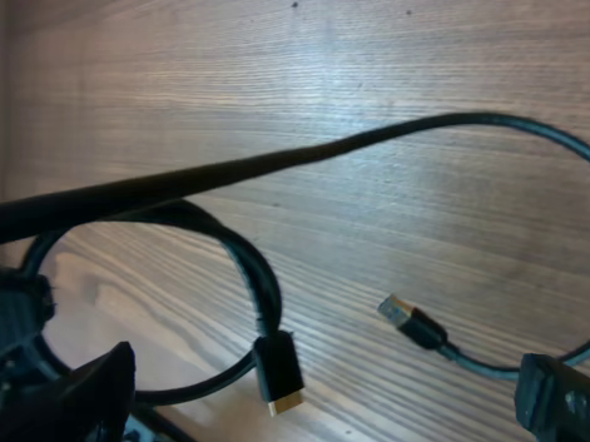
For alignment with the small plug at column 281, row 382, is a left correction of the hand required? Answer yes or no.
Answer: Yes.
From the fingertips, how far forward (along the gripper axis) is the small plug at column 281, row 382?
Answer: 1.5 inches.
